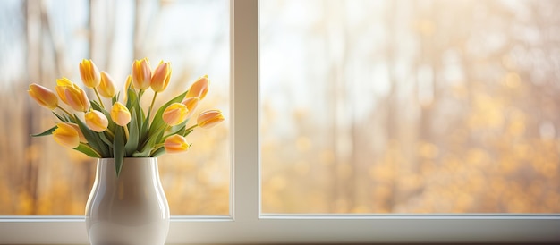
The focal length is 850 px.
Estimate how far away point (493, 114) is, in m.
1.687
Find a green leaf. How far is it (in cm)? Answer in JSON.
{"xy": [119, 149], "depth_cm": 142.3}
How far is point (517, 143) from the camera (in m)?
1.683
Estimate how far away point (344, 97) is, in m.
1.685
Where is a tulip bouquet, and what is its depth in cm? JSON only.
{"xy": [123, 114], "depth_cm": 139.0}
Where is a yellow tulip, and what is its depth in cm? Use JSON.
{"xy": [72, 95], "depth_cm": 141.9}
